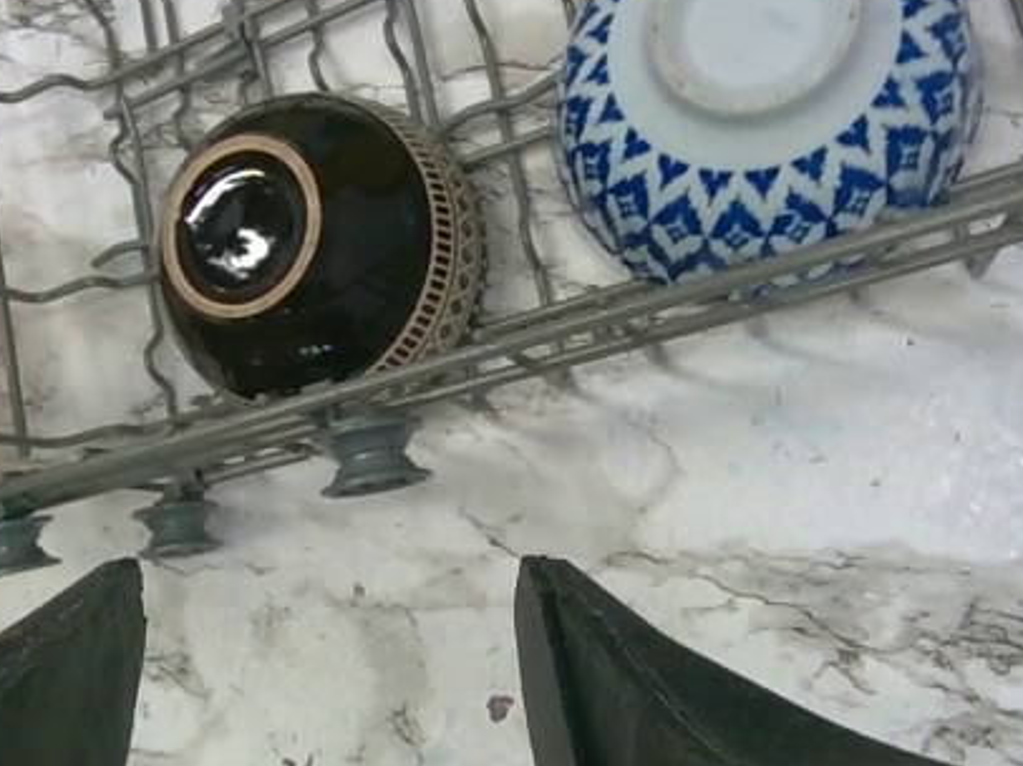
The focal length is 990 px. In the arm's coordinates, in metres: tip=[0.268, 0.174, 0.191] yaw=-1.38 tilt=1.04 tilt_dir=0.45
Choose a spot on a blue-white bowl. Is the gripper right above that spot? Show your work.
Blue-white bowl: at (772, 69)
Spot straight below the gripper: (581, 572)
Offset right in the image ≈ 0.065 m
Offset up in the image ≈ 0.120 m
Image right, in the arm's axes = (cos(yaw), sin(yaw)) = (cos(-1.38), sin(-1.38)) = (0.190, -0.982)
Image up, in the arm's axes = (-sin(yaw), cos(yaw)) = (0.982, 0.190)
Move = offset right · image right + offset up · image up = 0.065 · (0.190, -0.982) + 0.120 · (0.982, 0.190) = (0.130, -0.041) m
Goal = tip + move = (0.268, 0.174) + (0.130, -0.041) = (0.398, 0.133) m
Length of the move = √(0.130² + (-0.041)²) = 0.136 m
Lined up (within 0.02 m)? 0.136 ≥ 0.02, so no
